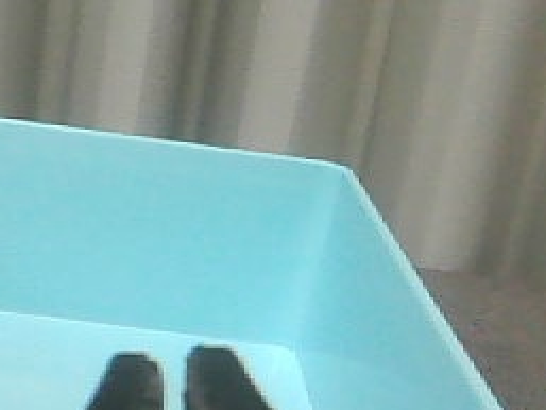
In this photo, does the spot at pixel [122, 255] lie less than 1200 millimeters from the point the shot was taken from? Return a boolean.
true
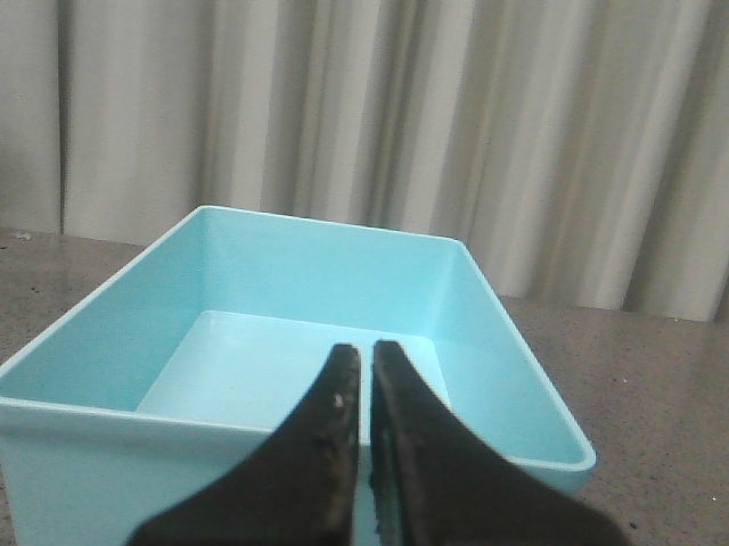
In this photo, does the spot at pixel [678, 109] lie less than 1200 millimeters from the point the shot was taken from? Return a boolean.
true
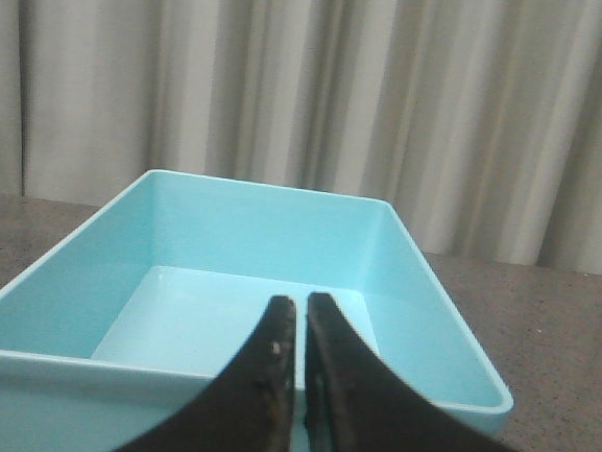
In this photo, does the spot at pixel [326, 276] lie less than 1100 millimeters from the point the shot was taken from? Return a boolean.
true
